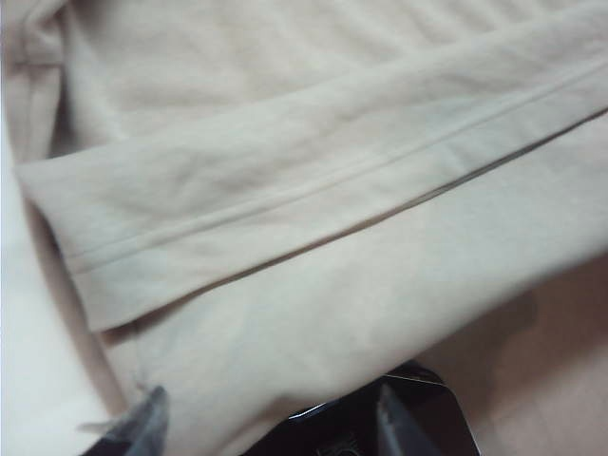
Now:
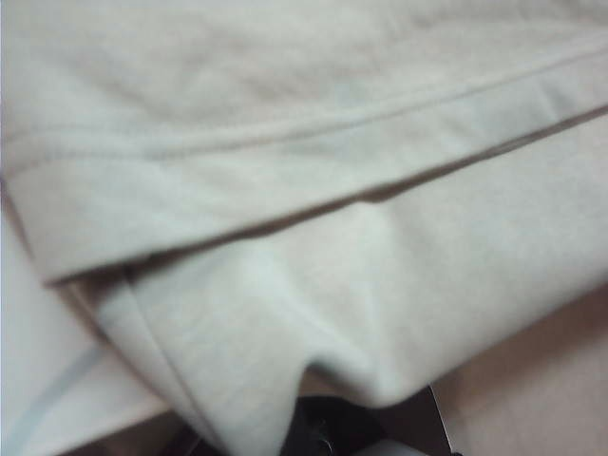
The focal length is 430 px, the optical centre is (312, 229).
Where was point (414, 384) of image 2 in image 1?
[352, 379]
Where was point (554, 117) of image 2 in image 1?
[462, 170]
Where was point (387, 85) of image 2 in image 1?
[325, 165]
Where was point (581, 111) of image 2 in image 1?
[485, 162]
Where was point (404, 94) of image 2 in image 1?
[338, 169]
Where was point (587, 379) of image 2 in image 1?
out of view
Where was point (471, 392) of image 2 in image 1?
[498, 397]
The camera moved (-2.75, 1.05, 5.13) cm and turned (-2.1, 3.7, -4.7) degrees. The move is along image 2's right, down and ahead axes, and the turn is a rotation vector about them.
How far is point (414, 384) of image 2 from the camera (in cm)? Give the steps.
Match in image 1: (352, 379)
Lens distortion: small
Without the rotation = (352, 379) rotated by (2.1, -3.7, 4.7) degrees = (312, 363)
Disparity in x = 312 − 414 = -102 px
Pixels from centre = 312 − 312 = 0 px
Depth = (focal length × move right − pixels from centre × move ahead) / disparity = (430 × (-2.75) − 0 × 5.13) / (-102) = (-1182.5 − 0) / (-102) = -1182.5 / (-102) = 11.6 cm
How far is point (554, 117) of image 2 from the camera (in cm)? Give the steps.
Match in image 1: (462, 170)
Lens distortion: small
Without the rotation = (462, 170) rotated by (2.1, -3.7, 4.7) degrees = (437, 166)
Disparity in x = 437 − 554 = -117 px
Pixels from centre = 437 − 312 = 125 px
Depth = (focal length × move right − pixels from centre × move ahead) / disparity = (430 × (-2.75) − 125 × 5.13) / (-117) = (-1182.5 − 641.25) / (-117) = -1823.75 / (-117) = 15.6 cm
